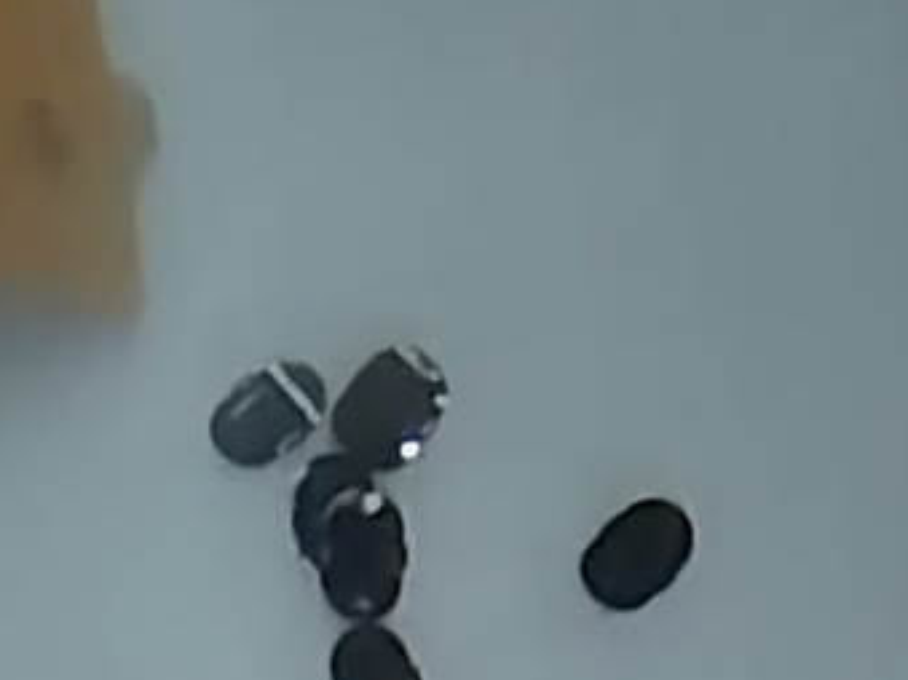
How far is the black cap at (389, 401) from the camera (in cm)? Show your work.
Edge pixels: (431, 357), (351, 458)
Physical size ≈ 2.0 cm
Size in pixels = √((431 - 351)² + (458 - 357)²) = 129 px
Focal length ≈ 2080 px
Depth = focal length × physical size / size in pixels = 2080 × 2.0 / 129 = 32.2 cm
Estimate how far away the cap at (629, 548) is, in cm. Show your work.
Edge pixels: (683, 508), (592, 599)
Physical size ≈ 2.0 cm
Size in pixels = √((683 - 592)² + (599 - 508)²) = 129 px
Depth = focal length × physical size / size in pixels = 2080 × 2.0 / 129 = 32.2 cm
